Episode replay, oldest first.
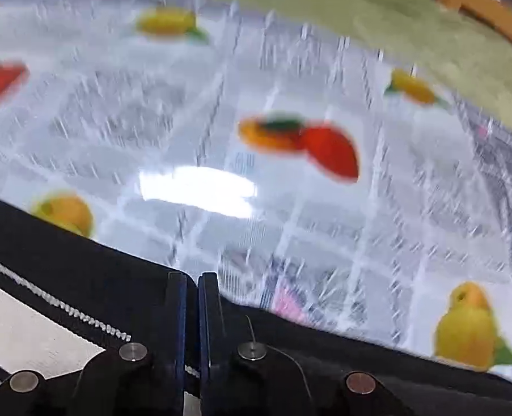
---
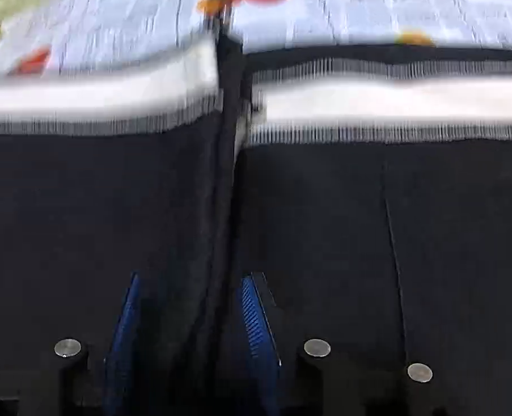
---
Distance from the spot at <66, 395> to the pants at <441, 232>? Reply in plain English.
The spot at <66, 395> lies at a distance from the pants at <441, 232> of about 15.7 cm.
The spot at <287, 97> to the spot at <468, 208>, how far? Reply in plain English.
The direct distance between the spot at <287, 97> and the spot at <468, 208> works out to 11.3 cm.
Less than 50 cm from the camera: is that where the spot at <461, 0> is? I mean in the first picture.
no
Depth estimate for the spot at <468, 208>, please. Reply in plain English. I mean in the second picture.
Judging by eye, the spot at <468, 208> is 15.0 cm from the camera.
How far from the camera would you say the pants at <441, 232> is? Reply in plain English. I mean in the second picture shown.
The pants at <441, 232> appear at a camera distance of 14.8 cm.
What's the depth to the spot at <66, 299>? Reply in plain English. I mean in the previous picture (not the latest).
The distance from the camera to the spot at <66, 299> is 12.4 cm.
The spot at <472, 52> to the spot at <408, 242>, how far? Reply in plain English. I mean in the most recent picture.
The 3D distance between the spot at <472, 52> and the spot at <408, 242> comes to 13.4 cm.
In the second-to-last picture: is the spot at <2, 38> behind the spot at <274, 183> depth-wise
yes
